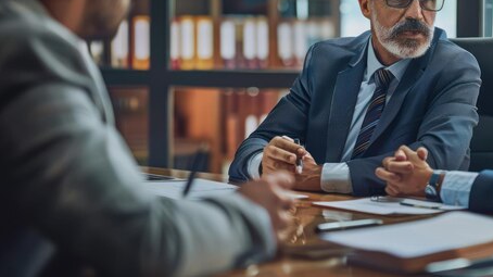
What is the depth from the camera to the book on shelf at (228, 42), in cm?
535.5
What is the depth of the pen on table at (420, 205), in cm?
193.7
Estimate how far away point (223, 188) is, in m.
2.083
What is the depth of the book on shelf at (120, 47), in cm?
523.8
